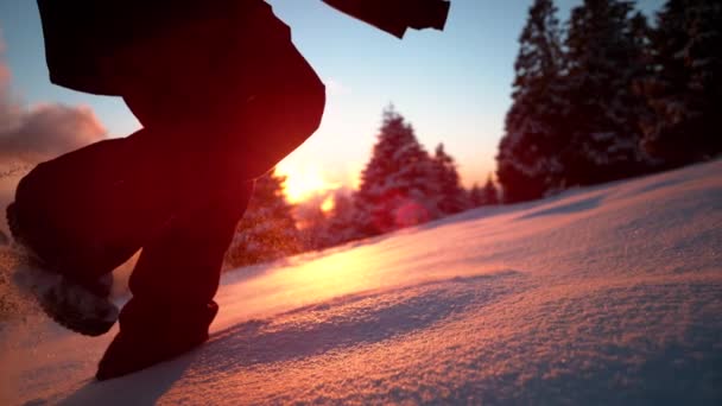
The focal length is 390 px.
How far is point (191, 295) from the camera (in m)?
0.790
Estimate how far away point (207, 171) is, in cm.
74.3
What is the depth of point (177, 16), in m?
0.736
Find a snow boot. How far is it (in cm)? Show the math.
Pixel: (62, 287)
Edges: (6, 215), (107, 330)
Size in the image = sqrt((107 - 6)**2 + (330 - 215)**2) = 153 px
True size ~ 29.0 cm
Depth = focal length * true size / size in the image = 390 * 29.0 / 153 = 73.9 cm
